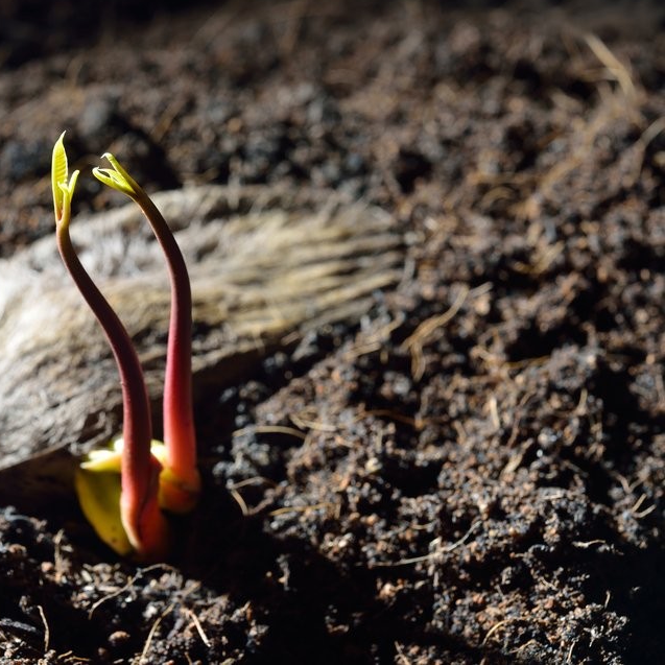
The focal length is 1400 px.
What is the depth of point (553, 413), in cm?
31.7
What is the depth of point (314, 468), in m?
0.318
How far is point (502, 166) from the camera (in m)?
0.384
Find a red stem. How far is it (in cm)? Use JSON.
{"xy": [132, 394], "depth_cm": 28.1}
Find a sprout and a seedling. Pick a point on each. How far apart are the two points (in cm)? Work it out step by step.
Sprout: pixel (134, 445), depth ≈ 28.8 cm
Seedling: pixel (137, 445), depth ≈ 28.8 cm
Gap in the image plane ≈ 0.1 cm
Depth gap = 28.8 − 28.8 = 0.0 cm
Total distance = √(gap in the image plane² + depth gap²) = √(0.1² + 0.0²) = 0.1 cm
